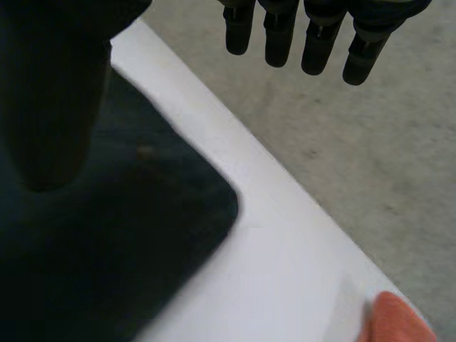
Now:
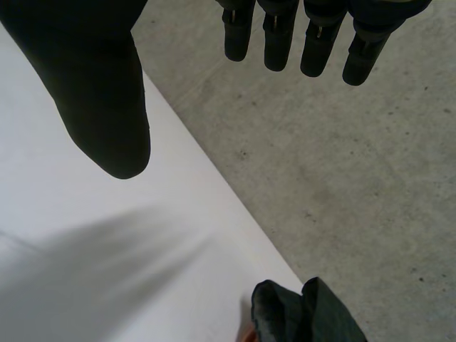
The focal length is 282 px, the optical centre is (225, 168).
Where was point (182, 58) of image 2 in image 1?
[239, 65]
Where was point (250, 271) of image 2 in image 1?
[341, 271]
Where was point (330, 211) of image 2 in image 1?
[414, 202]
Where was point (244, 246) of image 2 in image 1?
[329, 247]
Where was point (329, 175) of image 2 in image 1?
[409, 166]
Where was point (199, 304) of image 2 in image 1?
[309, 312]
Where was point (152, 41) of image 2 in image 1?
[208, 53]
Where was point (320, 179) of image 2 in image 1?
[399, 171]
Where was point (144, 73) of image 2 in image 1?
[204, 84]
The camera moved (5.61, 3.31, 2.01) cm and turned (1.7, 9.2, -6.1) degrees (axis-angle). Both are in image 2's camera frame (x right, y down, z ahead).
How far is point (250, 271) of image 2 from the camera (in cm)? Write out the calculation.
Same point in image 1: (341, 271)
Lens distortion: small
With the camera's turn undone = (341, 271) rotated by (-1.7, -9.2, 6.1) degrees = (281, 284)
Disparity in x = 281 − 250 = 31 px
Pixels from centre = 281 − 225 = 56 px
Depth = (focal length × move right − pixels from centre × move ahead) ÷ disparity = (282 × 5.61 − 56 × 2.01) ÷ 31 = (1582.02 − 112.56) ÷ 31 = 1469.46 ÷ 31 = 47.4 cm
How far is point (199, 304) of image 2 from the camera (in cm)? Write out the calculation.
Same point in image 1: (309, 312)
Lens distortion: small
With the camera's turn undone = (309, 312) rotated by (-1.7, -9.2, 6.1) degrees = (247, 324)
Disparity in x = 247 − 199 = 48 px
Pixels from centre = 247 − 225 = 22 px
Depth = (focal length × move right − pixels from centre × move ahead) ÷ disparity = (282 × 5.61 − 22 × 2.01) ÷ 48 = (1582.02 − 44.22) ÷ 48 = 1537.8 ÷ 48 = 32.0 cm
